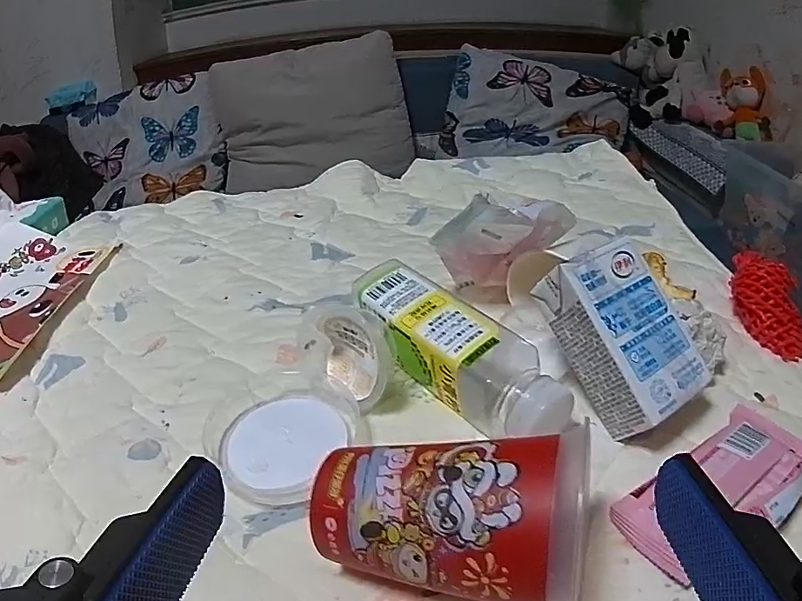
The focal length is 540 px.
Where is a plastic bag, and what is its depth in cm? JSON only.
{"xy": [503, 232], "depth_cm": 36.5}
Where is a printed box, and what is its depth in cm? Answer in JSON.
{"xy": [3, 319], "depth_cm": 41.4}
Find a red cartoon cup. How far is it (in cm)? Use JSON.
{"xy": [451, 524], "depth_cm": 18.9}
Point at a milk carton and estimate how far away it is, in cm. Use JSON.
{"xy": [633, 332], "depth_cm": 29.2}
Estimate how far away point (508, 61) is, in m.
1.578
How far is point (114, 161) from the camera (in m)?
1.474
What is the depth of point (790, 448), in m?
0.252
